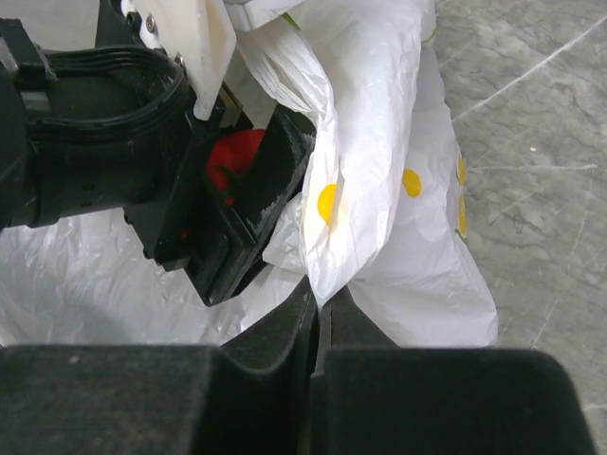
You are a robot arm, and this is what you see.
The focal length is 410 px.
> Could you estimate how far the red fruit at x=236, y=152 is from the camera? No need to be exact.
about 17 cm
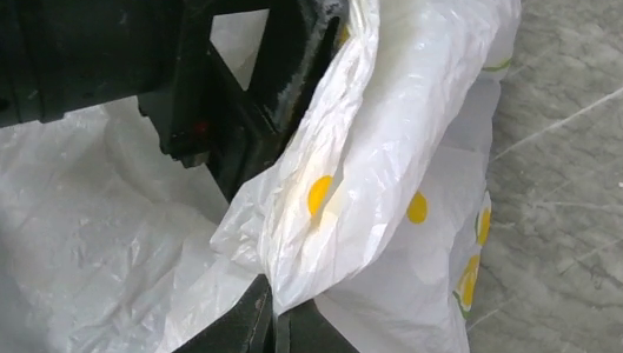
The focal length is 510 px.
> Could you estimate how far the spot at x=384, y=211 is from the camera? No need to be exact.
about 14 cm
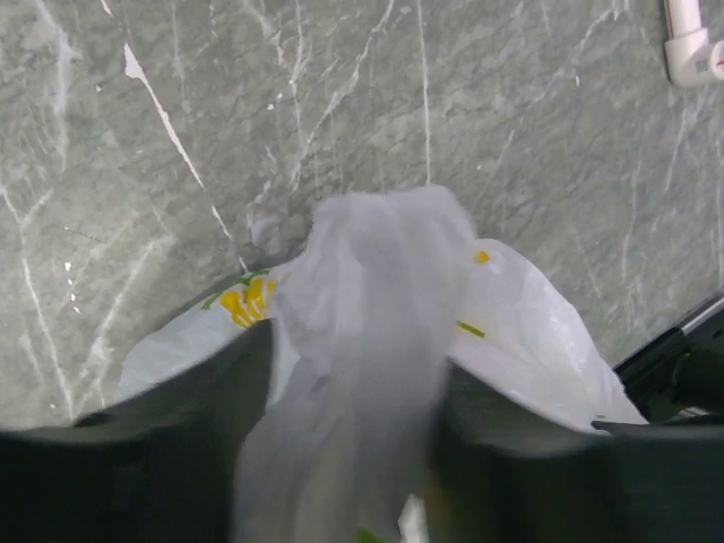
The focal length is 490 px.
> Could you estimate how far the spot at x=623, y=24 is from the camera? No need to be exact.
about 45 cm
